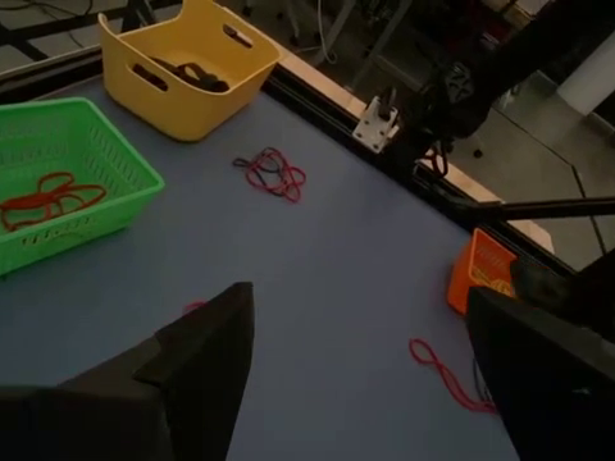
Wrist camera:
Compute the depth of the spot at (x=482, y=204) in camera coordinates. (Unit: centimeters) No need to be exact. Answer: 64 cm.
Is the spot at (x=600, y=246) nearer than 200 cm to the camera or not? Reply YES or NO. Answer: NO.
Are the camera and the spot at (x=80, y=39) separated by more than 300 cm? Reply YES or NO. Answer: NO.
The spot at (x=322, y=372) — depth? (Unit: centimeters) No need to be exact. Answer: 36 cm.
Looking at this photo, is the spot at (x=583, y=88) or the spot at (x=349, y=359) farther from where the picture was taken? Answer: The spot at (x=583, y=88).
Estimate the true distance between the spot at (x=583, y=88) and the spot at (x=80, y=39). (Unit: centimeters) No need to be exact. Answer: 545 cm.
Less than 100 cm between the lens and the spot at (x=381, y=178)? Reply YES or NO. Answer: YES.
Distance, the spot at (x=322, y=372) to the spot at (x=381, y=178)? (Unit: centimeters) No need to be exact. Answer: 35 cm.
